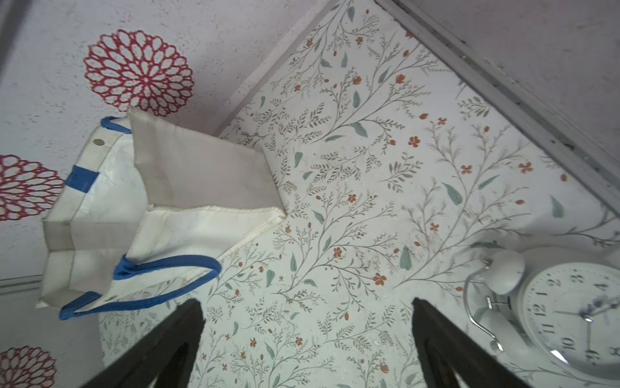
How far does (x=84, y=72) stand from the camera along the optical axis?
0.371 metres

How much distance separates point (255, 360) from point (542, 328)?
17.17 inches

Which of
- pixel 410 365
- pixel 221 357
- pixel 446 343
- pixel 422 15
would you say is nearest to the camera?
pixel 446 343

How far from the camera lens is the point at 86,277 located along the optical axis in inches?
14.16

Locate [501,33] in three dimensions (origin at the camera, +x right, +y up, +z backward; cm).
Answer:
(27.0, 20.4, -30.0)

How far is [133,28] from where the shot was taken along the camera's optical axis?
0.360 meters

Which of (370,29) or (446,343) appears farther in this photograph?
(370,29)

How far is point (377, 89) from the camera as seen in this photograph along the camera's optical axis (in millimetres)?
377

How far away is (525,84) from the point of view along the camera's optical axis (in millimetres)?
320

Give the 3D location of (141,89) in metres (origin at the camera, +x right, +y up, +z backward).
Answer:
(-0.334, 0.191, -0.437)

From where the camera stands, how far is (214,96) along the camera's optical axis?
0.528m

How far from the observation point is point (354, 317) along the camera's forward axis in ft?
1.152

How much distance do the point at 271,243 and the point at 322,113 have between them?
26.2 cm

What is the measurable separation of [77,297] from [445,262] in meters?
0.527

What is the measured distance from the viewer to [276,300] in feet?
1.367

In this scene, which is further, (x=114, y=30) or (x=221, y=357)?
(x=221, y=357)
